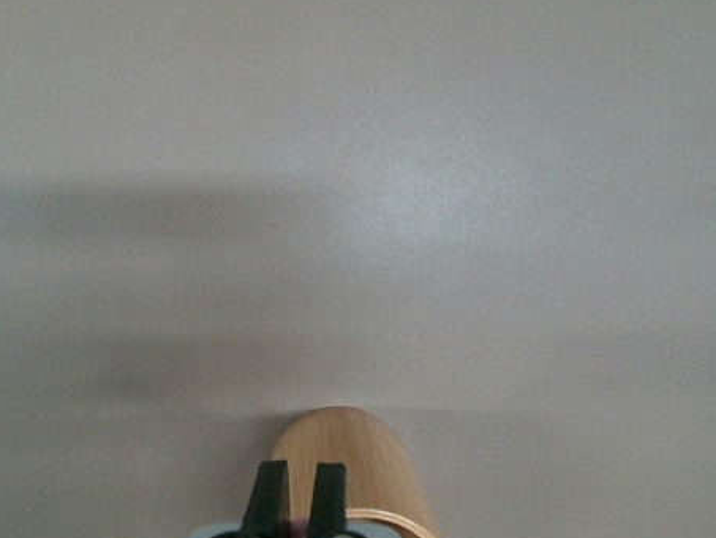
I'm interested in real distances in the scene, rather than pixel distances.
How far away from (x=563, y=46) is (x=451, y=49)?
0.208 ft

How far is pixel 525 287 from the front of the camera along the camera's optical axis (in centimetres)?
35.4

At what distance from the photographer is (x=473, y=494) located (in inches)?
14.32

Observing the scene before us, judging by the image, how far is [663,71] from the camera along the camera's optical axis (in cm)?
34.9

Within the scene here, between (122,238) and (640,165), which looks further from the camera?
(640,165)

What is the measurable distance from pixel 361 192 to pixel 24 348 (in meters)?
0.20

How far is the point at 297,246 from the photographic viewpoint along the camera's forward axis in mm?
339

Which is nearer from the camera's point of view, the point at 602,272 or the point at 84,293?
the point at 84,293

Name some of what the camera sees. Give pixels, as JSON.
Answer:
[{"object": "chopstick", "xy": [299, 537]}, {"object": "orange-brown cup", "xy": [354, 469]}]

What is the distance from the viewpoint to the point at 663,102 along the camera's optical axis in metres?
0.35

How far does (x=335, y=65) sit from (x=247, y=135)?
0.200 feet

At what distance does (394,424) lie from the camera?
0.35m

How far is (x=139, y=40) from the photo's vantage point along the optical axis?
1.054ft

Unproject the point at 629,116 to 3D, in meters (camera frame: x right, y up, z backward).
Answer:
(0.154, 0.087, -0.349)

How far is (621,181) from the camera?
1.157 ft

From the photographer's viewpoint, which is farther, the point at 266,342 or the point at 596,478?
the point at 596,478

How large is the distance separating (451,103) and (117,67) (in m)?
0.18

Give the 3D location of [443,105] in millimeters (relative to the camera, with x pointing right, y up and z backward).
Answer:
(47, 90, -339)
